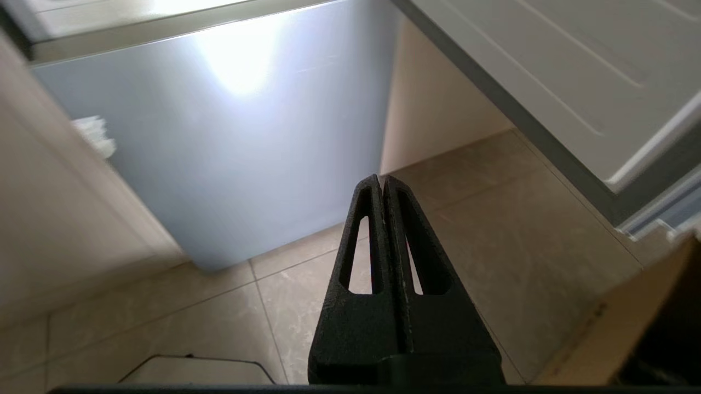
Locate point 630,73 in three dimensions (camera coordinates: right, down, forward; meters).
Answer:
(0.233, -0.102, 0.297)

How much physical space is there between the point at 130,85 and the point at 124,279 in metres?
0.786

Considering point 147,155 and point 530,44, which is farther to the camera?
point 147,155

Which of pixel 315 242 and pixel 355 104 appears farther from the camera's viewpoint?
pixel 315 242

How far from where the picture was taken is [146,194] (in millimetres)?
775

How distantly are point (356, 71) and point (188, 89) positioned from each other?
338mm

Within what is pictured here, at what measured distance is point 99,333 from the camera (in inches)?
42.30

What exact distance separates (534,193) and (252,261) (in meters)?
1.070

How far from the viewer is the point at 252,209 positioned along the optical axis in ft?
3.182

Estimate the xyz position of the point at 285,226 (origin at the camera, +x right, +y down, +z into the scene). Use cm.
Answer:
(-20.7, 9.7, 110.5)

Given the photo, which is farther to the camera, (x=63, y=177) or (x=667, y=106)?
(x=63, y=177)

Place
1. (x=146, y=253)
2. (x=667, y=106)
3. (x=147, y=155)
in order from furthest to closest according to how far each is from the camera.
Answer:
(x=146, y=253) → (x=147, y=155) → (x=667, y=106)

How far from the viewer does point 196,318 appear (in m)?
1.091

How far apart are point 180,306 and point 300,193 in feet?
1.773

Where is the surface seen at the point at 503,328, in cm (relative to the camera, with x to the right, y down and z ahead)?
(45.9, 40.9, 108.1)

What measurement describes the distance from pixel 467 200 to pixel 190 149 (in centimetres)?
98.1

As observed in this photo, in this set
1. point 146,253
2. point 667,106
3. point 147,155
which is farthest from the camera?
point 146,253

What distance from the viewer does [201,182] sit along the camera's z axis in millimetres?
815

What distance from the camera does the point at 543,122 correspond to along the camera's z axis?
1.306 feet

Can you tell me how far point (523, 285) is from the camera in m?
1.160

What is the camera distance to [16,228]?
0.810 metres

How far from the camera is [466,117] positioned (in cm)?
121.5

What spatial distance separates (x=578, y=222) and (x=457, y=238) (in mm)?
465
